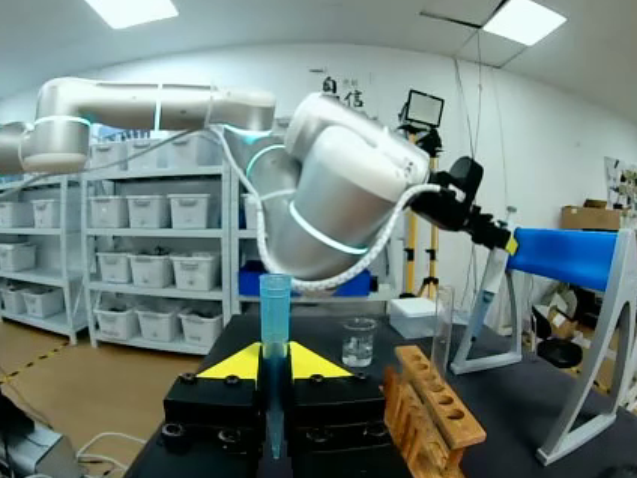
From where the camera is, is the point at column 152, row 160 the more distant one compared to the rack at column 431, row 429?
Yes.

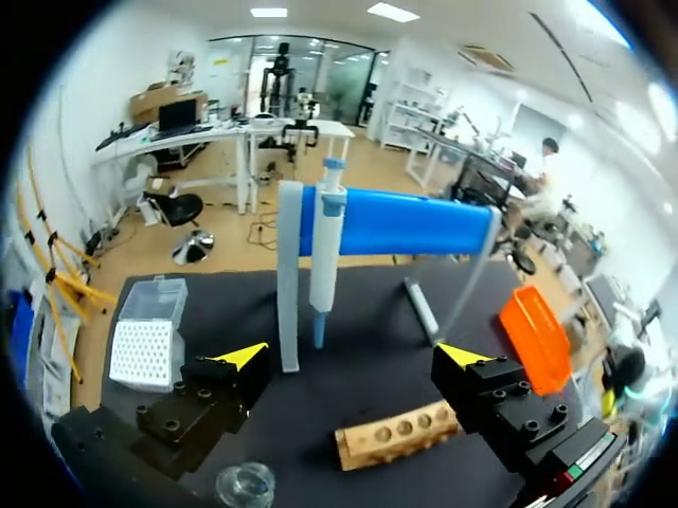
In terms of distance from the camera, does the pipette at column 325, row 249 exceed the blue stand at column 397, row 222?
No.

